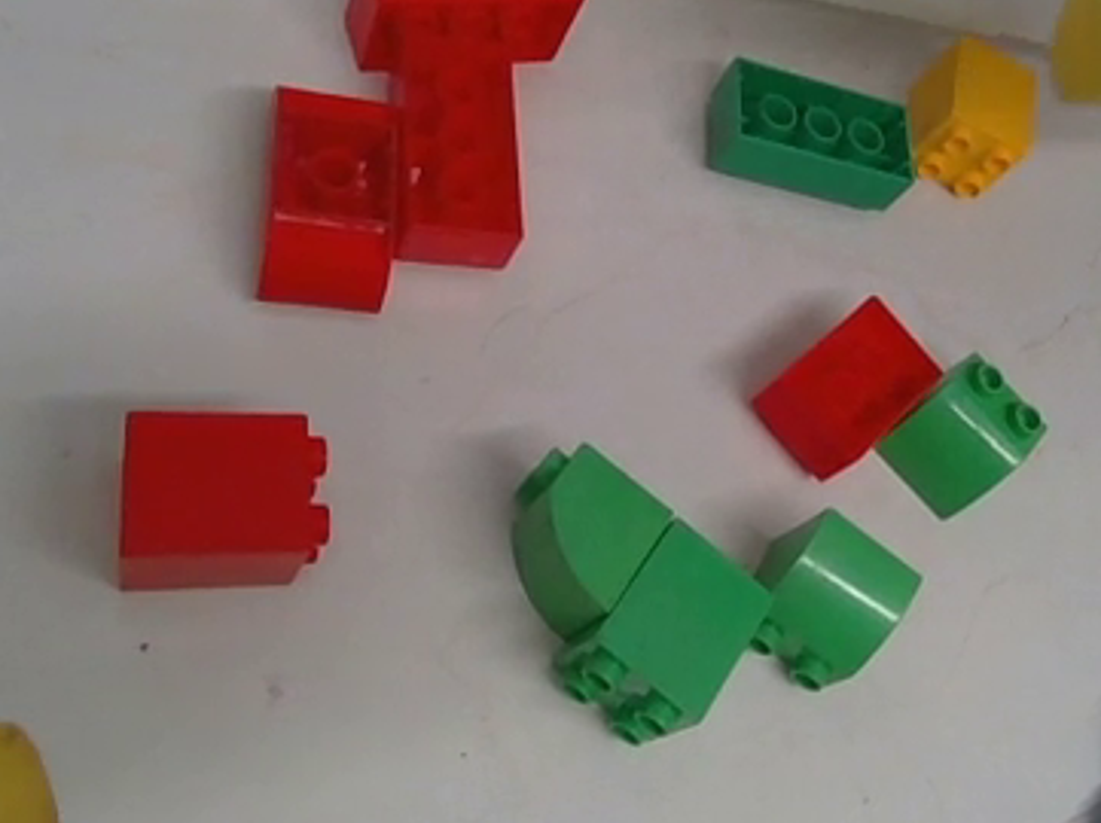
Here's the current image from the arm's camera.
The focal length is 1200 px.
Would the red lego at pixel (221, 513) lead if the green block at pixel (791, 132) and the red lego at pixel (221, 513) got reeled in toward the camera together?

yes

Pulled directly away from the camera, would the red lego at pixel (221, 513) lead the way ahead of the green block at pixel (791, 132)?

no

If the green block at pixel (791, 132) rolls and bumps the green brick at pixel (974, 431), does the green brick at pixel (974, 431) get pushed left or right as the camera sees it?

right

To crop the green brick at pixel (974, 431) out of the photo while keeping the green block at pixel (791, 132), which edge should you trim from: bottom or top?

bottom

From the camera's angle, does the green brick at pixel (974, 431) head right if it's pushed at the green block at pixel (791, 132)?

no

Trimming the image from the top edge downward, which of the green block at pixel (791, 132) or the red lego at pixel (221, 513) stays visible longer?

the red lego

